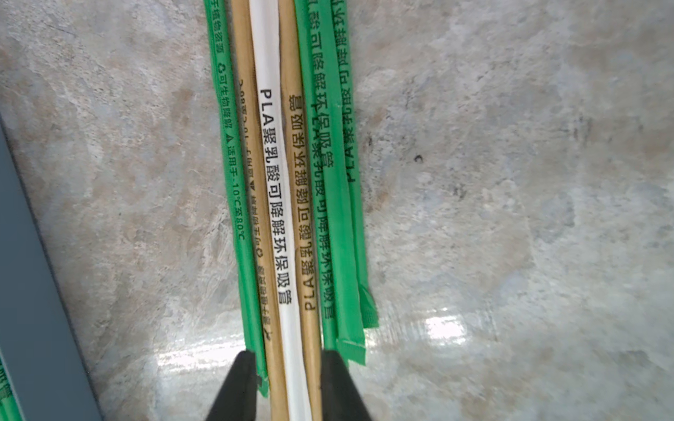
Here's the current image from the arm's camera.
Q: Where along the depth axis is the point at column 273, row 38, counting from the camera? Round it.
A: About 0.14 meters.
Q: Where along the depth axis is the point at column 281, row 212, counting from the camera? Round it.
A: About 0.16 meters.
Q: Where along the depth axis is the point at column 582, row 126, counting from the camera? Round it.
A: About 0.15 meters.
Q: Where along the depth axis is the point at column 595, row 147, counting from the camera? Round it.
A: About 0.15 meters.
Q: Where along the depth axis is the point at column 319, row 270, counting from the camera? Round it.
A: About 0.16 meters.
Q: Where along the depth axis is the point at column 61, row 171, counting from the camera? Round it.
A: About 0.16 meters.
